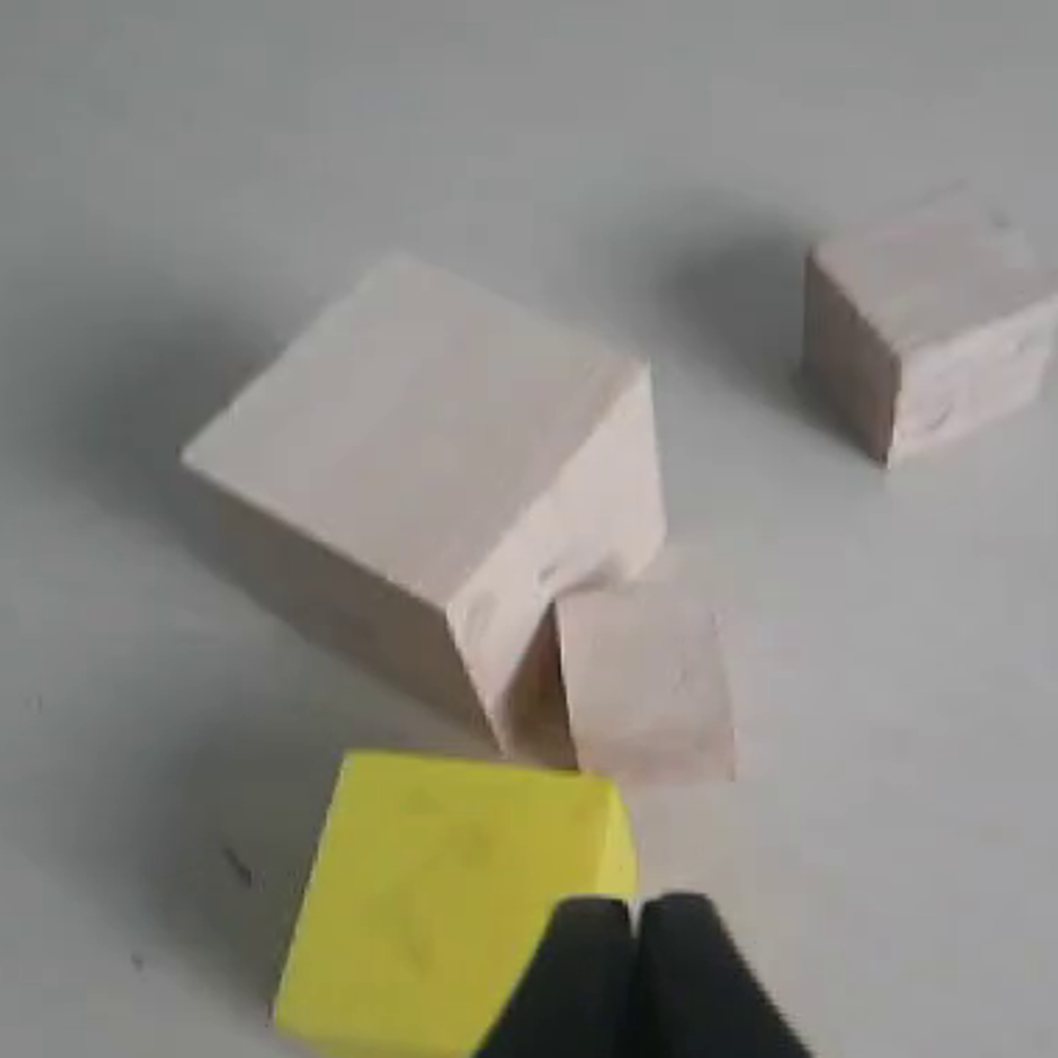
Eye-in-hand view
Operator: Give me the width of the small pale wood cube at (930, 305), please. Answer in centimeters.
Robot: Around 7.5 centimeters, I'd say.
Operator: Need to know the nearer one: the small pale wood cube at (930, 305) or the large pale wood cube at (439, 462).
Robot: Going with the large pale wood cube.
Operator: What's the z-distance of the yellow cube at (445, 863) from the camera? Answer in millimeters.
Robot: It's roughly 284 millimeters from the lens.
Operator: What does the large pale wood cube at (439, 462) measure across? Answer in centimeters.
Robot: 9.2 centimeters wide.
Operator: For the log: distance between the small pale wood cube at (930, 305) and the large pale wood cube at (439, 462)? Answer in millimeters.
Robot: About 142 millimeters apart.
